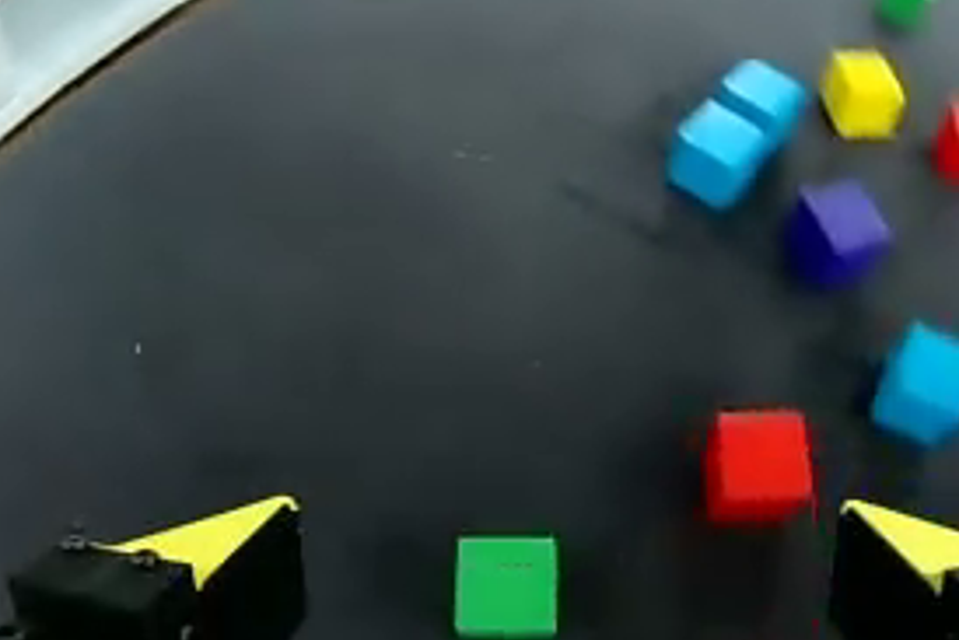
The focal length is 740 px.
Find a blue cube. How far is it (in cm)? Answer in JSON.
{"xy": [925, 386], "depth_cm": 24.5}
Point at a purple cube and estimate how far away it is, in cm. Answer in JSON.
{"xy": [838, 236], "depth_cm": 28.6}
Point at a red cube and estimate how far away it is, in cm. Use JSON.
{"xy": [761, 452], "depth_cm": 23.1}
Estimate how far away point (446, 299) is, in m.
0.298
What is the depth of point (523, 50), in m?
0.394
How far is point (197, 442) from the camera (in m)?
0.254
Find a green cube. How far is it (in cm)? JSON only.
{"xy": [505, 575], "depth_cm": 20.6}
